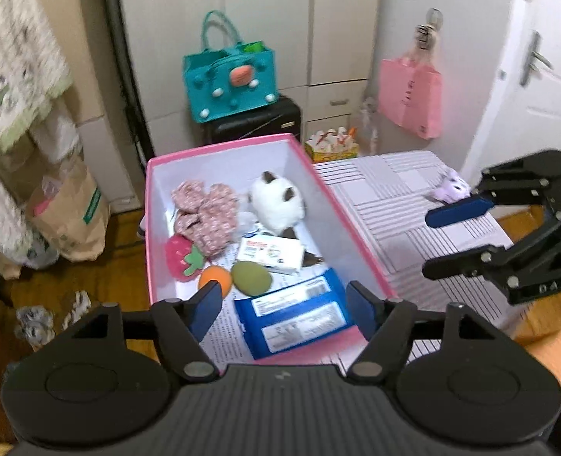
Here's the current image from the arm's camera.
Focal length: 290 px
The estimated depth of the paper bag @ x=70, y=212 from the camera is 79 cm.
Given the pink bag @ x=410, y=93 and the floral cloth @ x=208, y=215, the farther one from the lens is the pink bag.
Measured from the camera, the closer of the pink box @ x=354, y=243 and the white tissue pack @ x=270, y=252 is the pink box.
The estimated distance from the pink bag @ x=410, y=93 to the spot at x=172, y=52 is 86 cm.
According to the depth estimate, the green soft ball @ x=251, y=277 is 33 cm from the camera.
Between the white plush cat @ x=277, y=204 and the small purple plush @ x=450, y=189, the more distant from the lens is the small purple plush.
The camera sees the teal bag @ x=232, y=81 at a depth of 76 cm.
